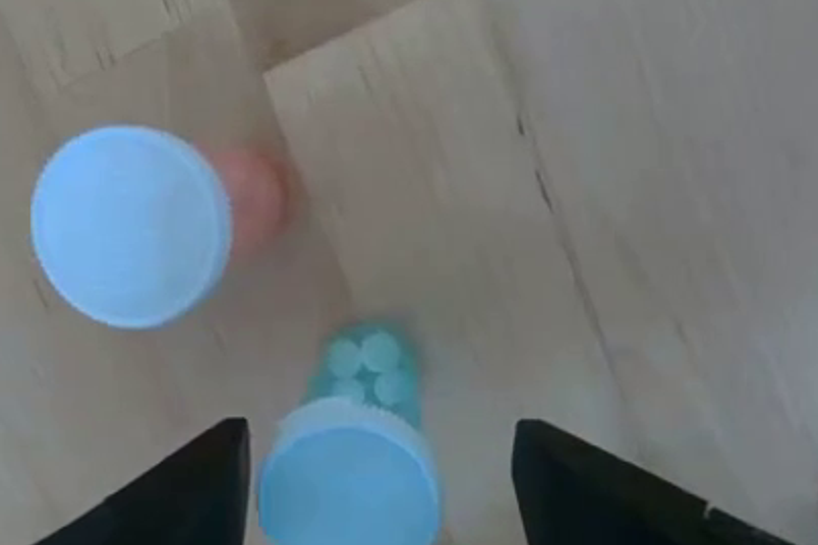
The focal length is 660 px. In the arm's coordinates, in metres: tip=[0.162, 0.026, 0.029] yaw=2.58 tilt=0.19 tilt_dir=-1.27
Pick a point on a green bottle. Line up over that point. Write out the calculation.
Green bottle: at (351, 482)
Spot straight below the gripper: (387, 451)
Offset right in the picture ≈ -0.004 m
Offset up in the picture ≈ 0.004 m
Picture right, in the arm's axes = (cos(yaw), sin(yaw)) = (cos(2.58), sin(2.58)) = (-0.846, 0.533)
Picture up, in the arm's axes = (-sin(yaw), cos(yaw)) = (-0.533, -0.846)
Move = offset right · picture right + offset up · picture up = -0.004 · (-0.846, 0.533) + 0.004 · (-0.533, -0.846) = (0.001, -0.006) m
Goal = tip + move = (0.162, 0.026) + (0.001, -0.006) = (0.163, 0.020) m
Length of the move = √(0.001² + (-0.006)²) = 0.006 m
Lined up already (within 0.02 m)? 0.006 < 0.02, so yes
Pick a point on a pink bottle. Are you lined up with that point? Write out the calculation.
Pink bottle: at (137, 222)
Spot straight below the gripper: (387, 451)
Offset right in the picture ≈ -0.031 m
Offset up in the picture ≈ 0.038 m
Picture right, in the arm's axes = (cos(yaw), sin(yaw)) = (cos(2.58), sin(2.58)) = (-0.846, 0.533)
Picture up, in the arm's axes = (-sin(yaw), cos(yaw)) = (-0.533, -0.846)
Move = offset right · picture right + offset up · picture up = -0.031 · (-0.846, 0.533) + 0.038 · (-0.533, -0.846) = (0.006, -0.049) m
Goal = tip + move = (0.162, 0.026) + (0.006, -0.049) = (0.168, -0.023) m
Length of the move = √(0.006² + (-0.049)²) = 0.049 m
Lined up (within 0.02 m)? 0.049 ≥ 0.02, so no
